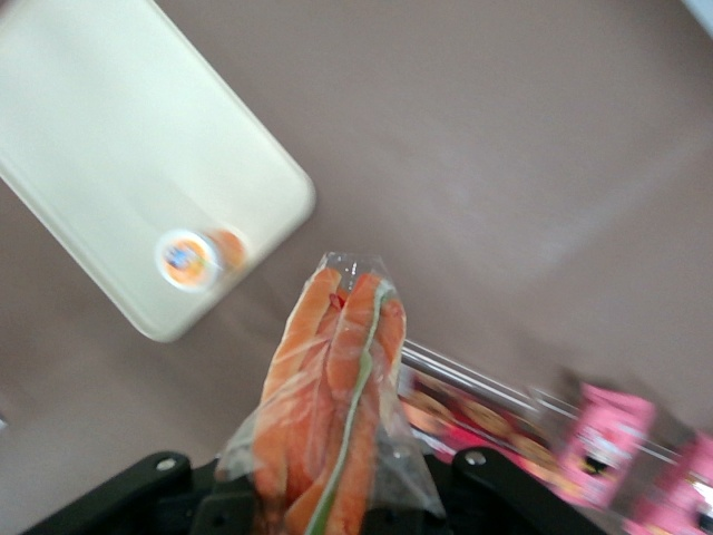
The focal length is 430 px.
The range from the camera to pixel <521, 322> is 456 mm.
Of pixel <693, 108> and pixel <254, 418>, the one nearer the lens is pixel <254, 418>.
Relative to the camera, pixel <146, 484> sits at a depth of 97 mm.
